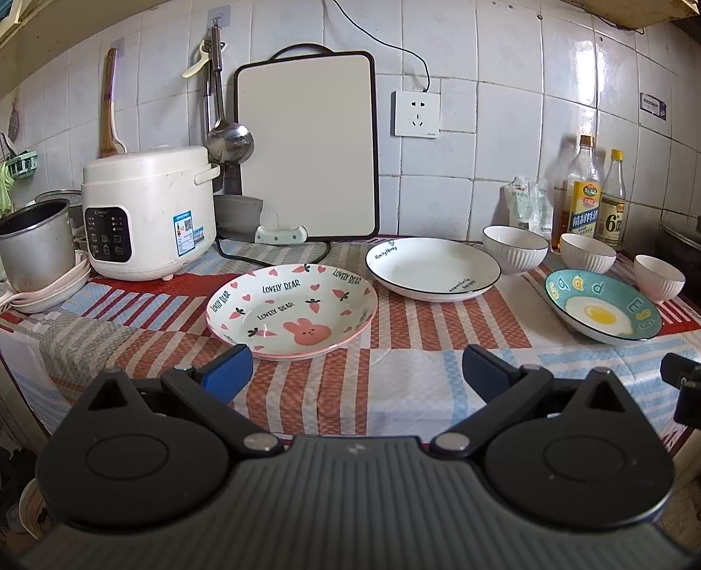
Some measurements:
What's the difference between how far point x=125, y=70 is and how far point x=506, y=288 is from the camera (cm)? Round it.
7 cm
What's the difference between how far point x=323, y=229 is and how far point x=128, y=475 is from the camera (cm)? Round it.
59 cm
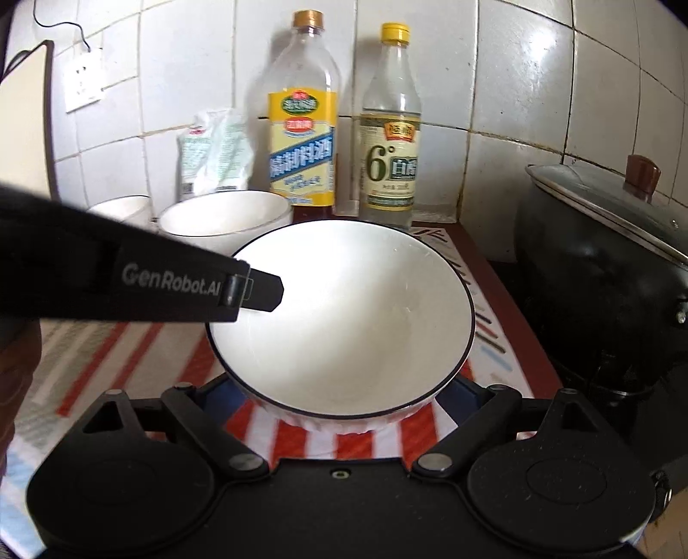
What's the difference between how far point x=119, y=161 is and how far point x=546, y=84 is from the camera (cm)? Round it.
9 cm
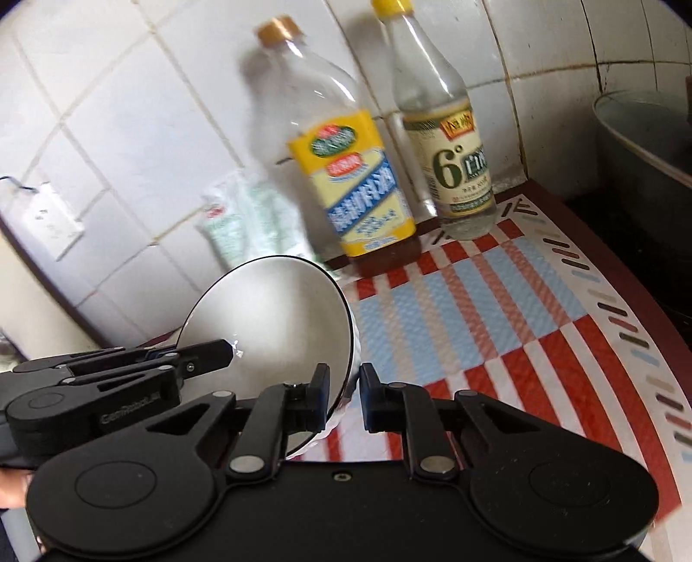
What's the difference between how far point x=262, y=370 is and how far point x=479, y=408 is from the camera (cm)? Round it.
10 cm
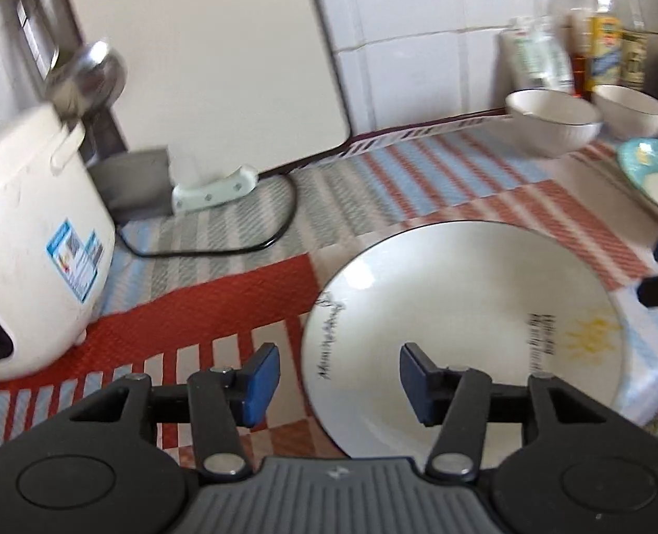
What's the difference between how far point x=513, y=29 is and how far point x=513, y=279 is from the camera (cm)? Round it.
20 cm
